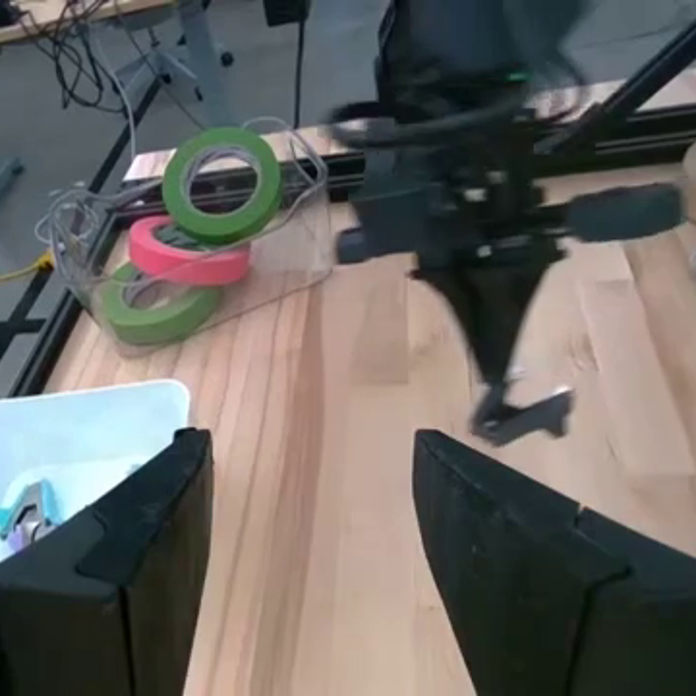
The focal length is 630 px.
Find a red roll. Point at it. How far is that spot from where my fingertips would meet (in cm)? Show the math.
Where the fingertips would meet: at (318, 462), depth ~ 11.0 cm
Red roll: at (171, 258), depth ~ 58.1 cm
Forward = object depth - fingertip depth = 58.1 - 11.0 = 47.1 cm
Right of the fingertips ~ -9.3 cm
Down from the fingertips ~ -10.7 cm
Total distance = sqrt(forward**2 + right**2 + down**2) = sqrt(47.1**2 + (-9.3)**2 + (-10.7)**2) = 49.2 cm
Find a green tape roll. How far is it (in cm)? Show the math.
Location: (227, 229)
Opposite edges: (167, 210), (277, 162)
Size in the image = sqrt((277 - 167)**2 + (210 - 162)**2) = 120 px
Physical size ~ 11.7 cm
Distance = focal length * physical size / size in the image = 630 * 11.7 / 120 = 61.4 cm
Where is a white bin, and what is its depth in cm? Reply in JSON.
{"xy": [72, 437], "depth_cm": 49.2}
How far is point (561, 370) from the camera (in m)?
0.47
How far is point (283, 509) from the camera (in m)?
0.45
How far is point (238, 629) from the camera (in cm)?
39.7
